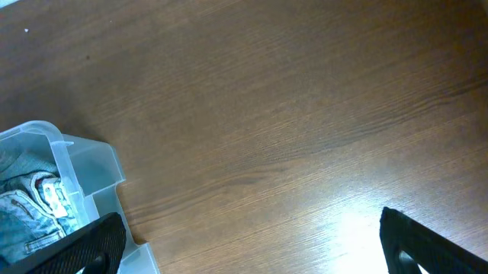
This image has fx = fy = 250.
1. How far is the container at (85, 159) laterally from where the fingertips are? A rough figure will do.
Centering the tool tip on the container at (85, 159) calls for a sideways translation of 19 centimeters to the left.
2. How far ahead, along the approach direction, is the container at (85, 159) from the gripper fingers? A rough figure will do.
Looking down the gripper's axis, the fingertips are behind the container at (85, 159) by 18 centimeters.
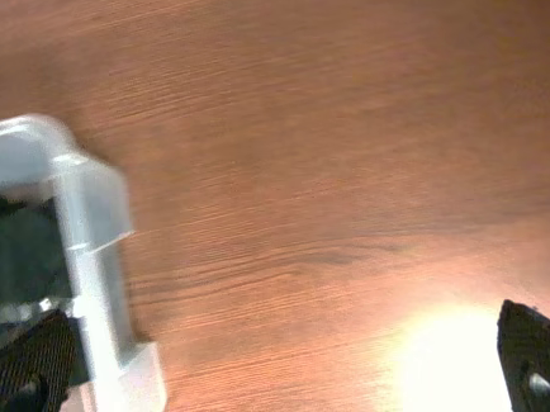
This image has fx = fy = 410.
3. How far is the container at (15, 152) laterally from where the fingertips are? A rough figure will do.
Centering the tool tip on the container at (15, 152) calls for a sideways translation of 19 centimeters to the left.
4. How far ahead, along the approach direction, is the container at (15, 152) from the gripper fingers? A rough figure will do.
Looking down the gripper's axis, the fingertips are behind the container at (15, 152) by 21 centimeters.
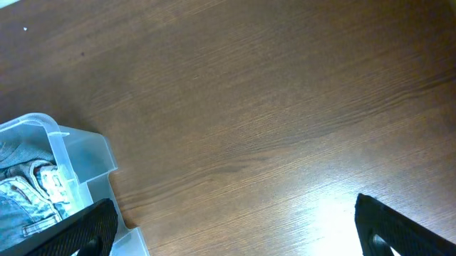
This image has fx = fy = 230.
5. How far is the container at (80, 148) laterally from where the fingertips are? A rough figure will do.
Centering the tool tip on the container at (80, 148) calls for a sideways translation of 19 centimeters to the left.
6. How far ahead, along the approach direction, is the container at (80, 148) from the gripper fingers? A rough figure will do.
Looking down the gripper's axis, the fingertips are behind the container at (80, 148) by 19 centimeters.
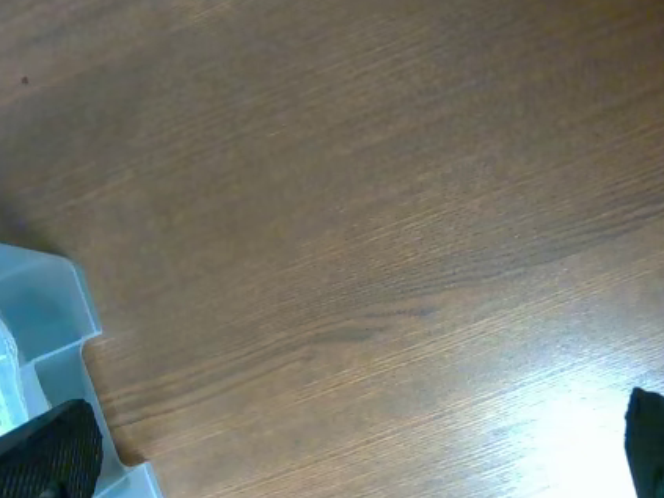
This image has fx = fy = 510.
7. How far is the container at (22, 283) laterally from where the fingertips are? A rough figure will do.
Centering the tool tip on the container at (22, 283) calls for a sideways translation of 19 centimeters to the left.
8. How far ahead, along the approach direction, is the container at (22, 283) from the gripper fingers? A rough figure will do.
Looking down the gripper's axis, the fingertips are behind the container at (22, 283) by 19 centimeters.
